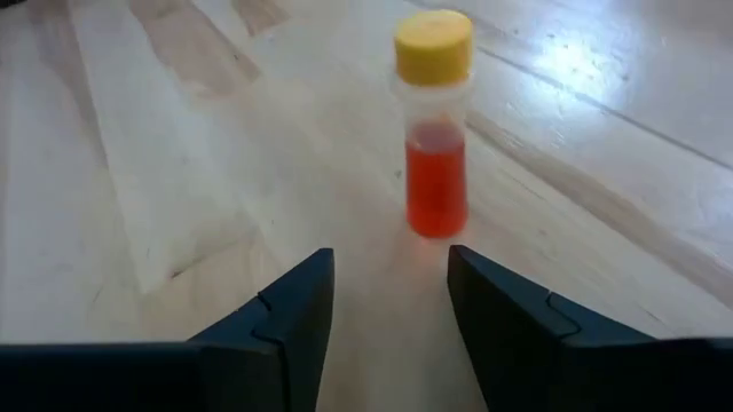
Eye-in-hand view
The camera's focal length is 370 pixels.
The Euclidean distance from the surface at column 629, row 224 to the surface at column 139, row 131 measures 0.17 metres.
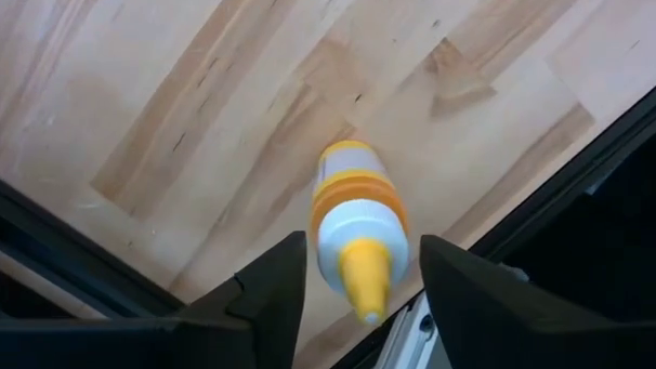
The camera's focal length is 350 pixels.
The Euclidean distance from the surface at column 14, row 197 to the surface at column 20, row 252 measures 0.03 metres.
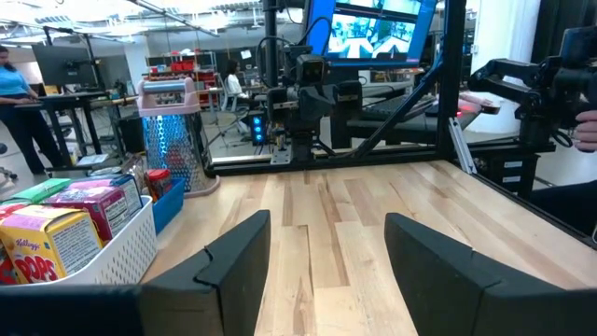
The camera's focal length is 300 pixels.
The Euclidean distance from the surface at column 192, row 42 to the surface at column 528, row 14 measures 3.48 metres.
